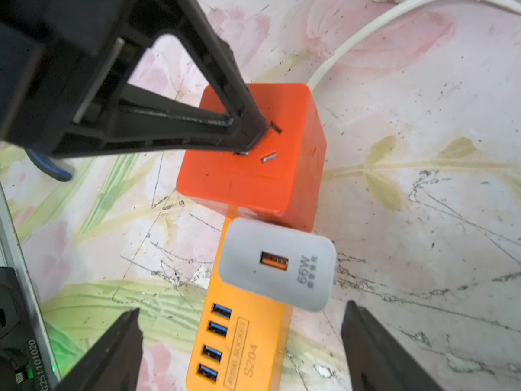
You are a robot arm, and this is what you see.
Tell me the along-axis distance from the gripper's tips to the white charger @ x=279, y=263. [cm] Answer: 3.3 cm.
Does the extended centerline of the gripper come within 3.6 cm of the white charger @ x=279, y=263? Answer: yes
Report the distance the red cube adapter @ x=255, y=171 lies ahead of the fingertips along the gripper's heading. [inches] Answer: It's 2.5 in.
